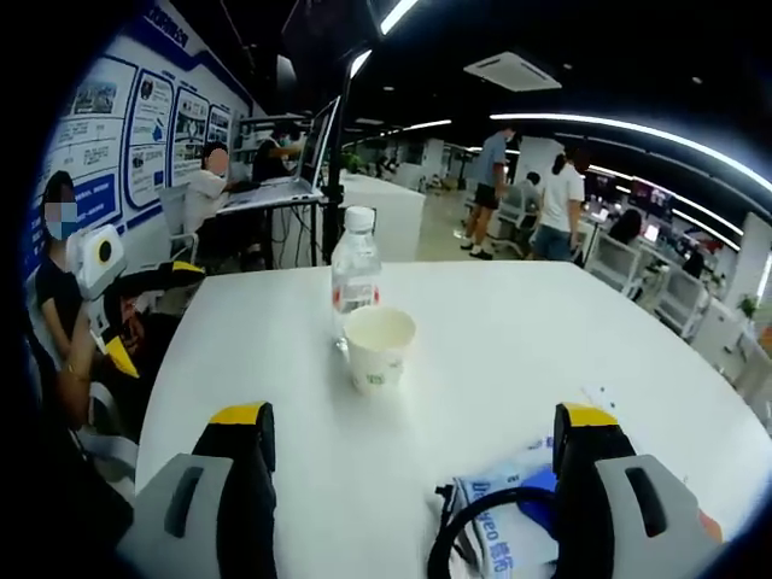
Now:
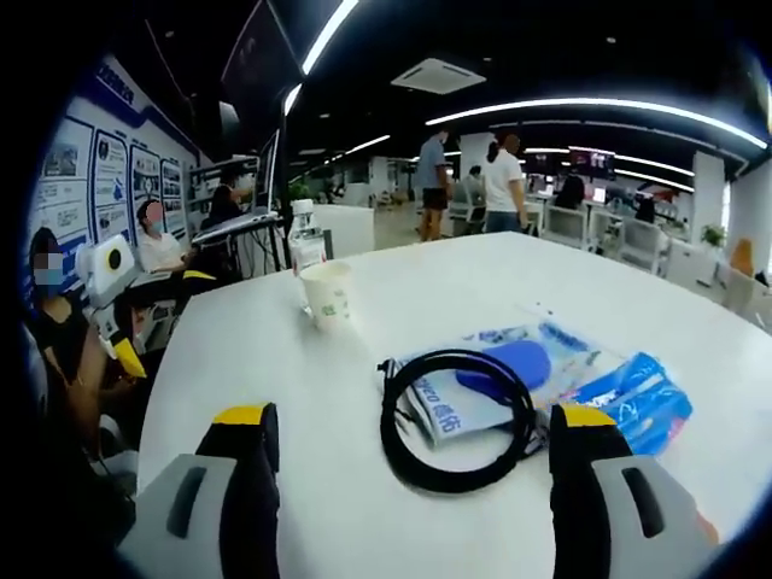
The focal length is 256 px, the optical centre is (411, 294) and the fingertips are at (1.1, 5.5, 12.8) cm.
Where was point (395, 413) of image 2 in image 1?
[450, 551]
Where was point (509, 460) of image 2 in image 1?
out of view
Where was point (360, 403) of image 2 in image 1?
[404, 515]
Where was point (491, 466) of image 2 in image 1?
out of view
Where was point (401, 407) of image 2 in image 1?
[456, 541]
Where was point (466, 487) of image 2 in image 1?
out of view
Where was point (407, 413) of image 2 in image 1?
[461, 547]
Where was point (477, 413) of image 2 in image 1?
[529, 550]
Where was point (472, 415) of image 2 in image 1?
[524, 553]
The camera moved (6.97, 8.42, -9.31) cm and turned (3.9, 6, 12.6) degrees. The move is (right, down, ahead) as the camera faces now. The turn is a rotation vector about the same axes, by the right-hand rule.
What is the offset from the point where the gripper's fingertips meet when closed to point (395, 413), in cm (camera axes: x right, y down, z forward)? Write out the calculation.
In image 1: (450, 551)
Lens distortion: too large to triangulate
Estimated depth: about 20.3 cm
Right of the camera: about -1.4 cm
Down from the camera: about 10.3 cm
Offset = (right, down, depth) - fingertips = (-1.4, 10.3, 20.3) - (1.1, 5.5, 12.8) = (-2.5, 4.8, 7.5) cm
Between the fingers? no
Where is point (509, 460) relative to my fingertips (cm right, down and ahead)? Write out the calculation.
In image 1: out of view, so can't triangulate
Estimated depth: about 15.3 cm
Right of the camera: about 7.5 cm
Down from the camera: about 12.6 cm
Offset = (right, down, depth) - fingertips = (7.5, 12.6, 15.3) - (1.1, 5.5, 12.8) = (6.4, 7.1, 2.5) cm
Between the fingers? no
